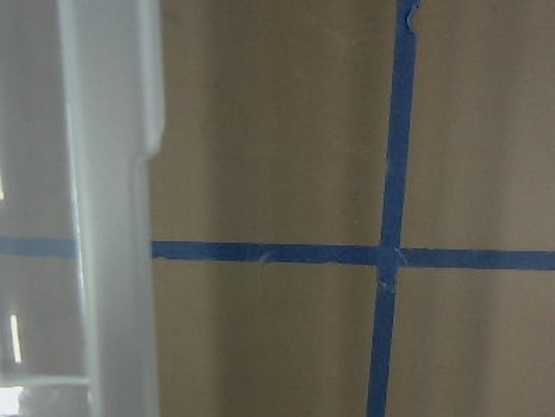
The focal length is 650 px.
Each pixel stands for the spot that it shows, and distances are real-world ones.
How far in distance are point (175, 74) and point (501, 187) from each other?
0.542 ft

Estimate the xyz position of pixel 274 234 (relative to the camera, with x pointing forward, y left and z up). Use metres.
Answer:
(0.325, 0.002, -0.013)

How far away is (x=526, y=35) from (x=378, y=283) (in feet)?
0.44

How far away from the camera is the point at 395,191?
1.049 feet

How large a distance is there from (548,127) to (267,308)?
16.2 cm

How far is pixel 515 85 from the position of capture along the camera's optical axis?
306 millimetres

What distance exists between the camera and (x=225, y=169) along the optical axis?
12.42 inches

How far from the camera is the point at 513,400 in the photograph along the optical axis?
35.3 centimetres

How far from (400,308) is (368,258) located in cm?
3.2

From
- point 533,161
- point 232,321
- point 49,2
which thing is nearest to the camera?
point 49,2

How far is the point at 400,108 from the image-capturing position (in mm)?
308

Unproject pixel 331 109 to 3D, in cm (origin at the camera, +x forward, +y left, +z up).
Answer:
(30.8, -2.5, 4.7)

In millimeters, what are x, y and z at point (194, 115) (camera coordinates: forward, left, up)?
(308, 40, 45)

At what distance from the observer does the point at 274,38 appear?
298mm

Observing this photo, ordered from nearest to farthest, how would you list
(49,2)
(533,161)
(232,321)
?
(49,2) → (533,161) → (232,321)

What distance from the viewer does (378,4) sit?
295mm

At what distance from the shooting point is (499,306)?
1.107 feet

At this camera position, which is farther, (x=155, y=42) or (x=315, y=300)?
(x=315, y=300)

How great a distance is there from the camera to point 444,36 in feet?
0.98

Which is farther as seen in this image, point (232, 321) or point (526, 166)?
point (232, 321)

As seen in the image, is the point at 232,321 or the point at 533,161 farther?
the point at 232,321

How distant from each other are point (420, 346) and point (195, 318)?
118 millimetres
